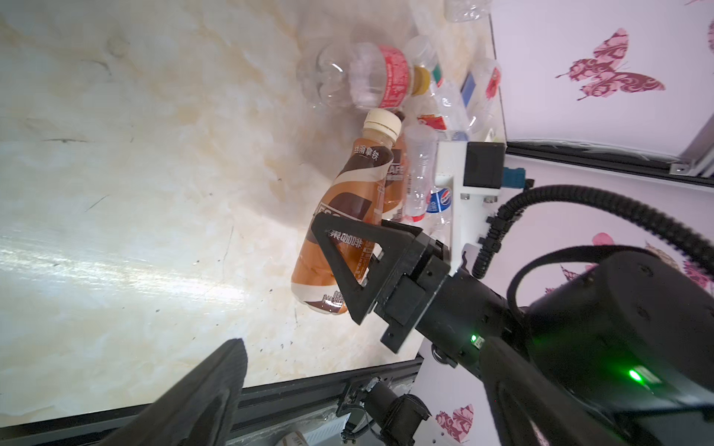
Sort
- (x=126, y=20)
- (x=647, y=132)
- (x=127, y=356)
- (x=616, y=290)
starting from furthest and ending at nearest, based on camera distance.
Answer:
(x=647, y=132) → (x=127, y=356) → (x=126, y=20) → (x=616, y=290)

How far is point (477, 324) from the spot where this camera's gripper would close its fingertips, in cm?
10.7

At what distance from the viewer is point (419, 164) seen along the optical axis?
0.361 metres

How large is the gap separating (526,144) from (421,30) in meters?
0.683

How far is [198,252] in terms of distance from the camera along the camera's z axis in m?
0.226

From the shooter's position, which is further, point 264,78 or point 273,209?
point 273,209

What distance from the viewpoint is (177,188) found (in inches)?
7.93

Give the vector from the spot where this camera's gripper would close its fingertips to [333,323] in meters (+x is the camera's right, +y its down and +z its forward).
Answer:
(-0.044, 0.120, 0.314)

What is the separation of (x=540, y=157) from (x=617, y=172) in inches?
7.39

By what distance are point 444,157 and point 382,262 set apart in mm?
84

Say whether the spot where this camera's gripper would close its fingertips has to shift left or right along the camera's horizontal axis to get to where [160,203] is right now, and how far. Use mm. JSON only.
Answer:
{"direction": "left", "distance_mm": 158}

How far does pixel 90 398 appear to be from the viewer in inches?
7.86

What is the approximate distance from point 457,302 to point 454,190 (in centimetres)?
7.2

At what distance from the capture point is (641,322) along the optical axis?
10.1cm

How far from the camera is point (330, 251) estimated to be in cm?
19.0

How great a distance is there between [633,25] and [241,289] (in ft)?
2.503

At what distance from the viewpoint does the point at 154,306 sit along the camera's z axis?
0.699 ft

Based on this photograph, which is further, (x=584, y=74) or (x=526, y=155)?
(x=526, y=155)

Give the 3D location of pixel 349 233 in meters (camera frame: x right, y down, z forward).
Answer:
(-0.008, 0.014, 0.183)

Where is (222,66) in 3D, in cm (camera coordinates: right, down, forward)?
(-11.1, -11.0, 20.0)

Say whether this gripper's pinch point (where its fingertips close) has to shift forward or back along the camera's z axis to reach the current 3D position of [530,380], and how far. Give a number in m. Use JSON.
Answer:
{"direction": "back", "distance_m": 0.024}

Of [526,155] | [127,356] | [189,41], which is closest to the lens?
[189,41]

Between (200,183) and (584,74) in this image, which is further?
(584,74)

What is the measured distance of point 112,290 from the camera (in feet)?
0.623

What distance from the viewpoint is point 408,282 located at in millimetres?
158

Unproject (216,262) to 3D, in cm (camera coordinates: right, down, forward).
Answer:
(-14.0, 4.5, 24.1)

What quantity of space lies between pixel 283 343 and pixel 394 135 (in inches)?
11.39
